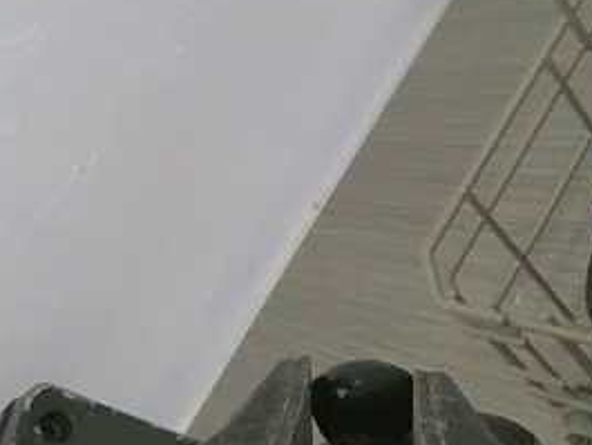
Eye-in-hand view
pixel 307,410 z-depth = 12.2 centimeters
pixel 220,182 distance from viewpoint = 78.9 centimeters
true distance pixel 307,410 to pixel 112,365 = 64.5 centimeters
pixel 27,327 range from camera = 69.5 centimeters
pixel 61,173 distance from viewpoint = 70.1 centimeters
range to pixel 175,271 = 77.0 centimeters
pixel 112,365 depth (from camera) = 74.2 centimeters
